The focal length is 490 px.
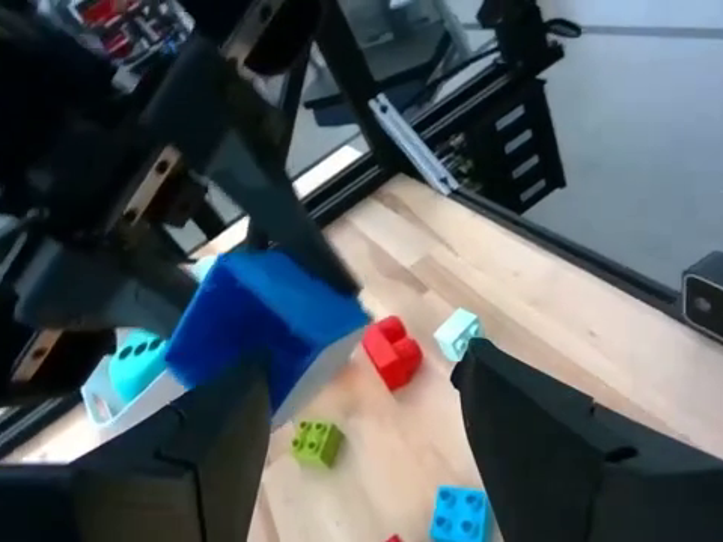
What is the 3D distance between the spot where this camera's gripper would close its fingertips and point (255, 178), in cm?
6.2

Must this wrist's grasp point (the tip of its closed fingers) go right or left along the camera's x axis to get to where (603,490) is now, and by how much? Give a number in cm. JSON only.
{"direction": "right", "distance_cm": 2.8}

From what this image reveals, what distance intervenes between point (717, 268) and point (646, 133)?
1721mm

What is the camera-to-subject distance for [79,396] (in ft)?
2.01

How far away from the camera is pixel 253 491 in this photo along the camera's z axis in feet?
0.28

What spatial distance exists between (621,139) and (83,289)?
2.00 meters

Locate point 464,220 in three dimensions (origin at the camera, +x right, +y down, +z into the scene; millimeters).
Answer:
(111, -55, 543)

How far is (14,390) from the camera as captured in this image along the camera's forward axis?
16.0 centimetres

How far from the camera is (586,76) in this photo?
2.23 metres

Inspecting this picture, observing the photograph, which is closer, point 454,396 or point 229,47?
point 229,47

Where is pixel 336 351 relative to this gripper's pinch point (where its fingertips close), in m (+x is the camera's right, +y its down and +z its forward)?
(-0.007, -0.001, 0.007)

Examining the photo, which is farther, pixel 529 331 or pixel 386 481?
pixel 529 331

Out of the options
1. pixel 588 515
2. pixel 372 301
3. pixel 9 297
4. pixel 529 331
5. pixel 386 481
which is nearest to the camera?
pixel 588 515

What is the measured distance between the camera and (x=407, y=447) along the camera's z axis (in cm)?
36.8

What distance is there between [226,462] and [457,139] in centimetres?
69.0

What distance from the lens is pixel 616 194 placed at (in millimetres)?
1606

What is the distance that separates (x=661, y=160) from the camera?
1631 mm

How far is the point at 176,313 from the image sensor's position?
0.14 meters

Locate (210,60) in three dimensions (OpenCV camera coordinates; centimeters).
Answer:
(-4.1, -5.7, 13.0)

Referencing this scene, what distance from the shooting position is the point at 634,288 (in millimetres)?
384

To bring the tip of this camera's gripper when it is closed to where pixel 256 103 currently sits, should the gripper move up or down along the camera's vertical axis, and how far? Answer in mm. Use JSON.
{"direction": "up", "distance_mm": 73}

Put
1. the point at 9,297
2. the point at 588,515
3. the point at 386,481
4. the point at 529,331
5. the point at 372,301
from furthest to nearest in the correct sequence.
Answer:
the point at 372,301
the point at 529,331
the point at 386,481
the point at 9,297
the point at 588,515

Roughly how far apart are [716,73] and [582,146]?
517mm

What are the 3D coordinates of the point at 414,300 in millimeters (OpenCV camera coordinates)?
(51, 29, 487)

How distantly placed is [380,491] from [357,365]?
125mm

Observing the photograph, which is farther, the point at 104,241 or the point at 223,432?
the point at 104,241

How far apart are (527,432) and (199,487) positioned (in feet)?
0.16
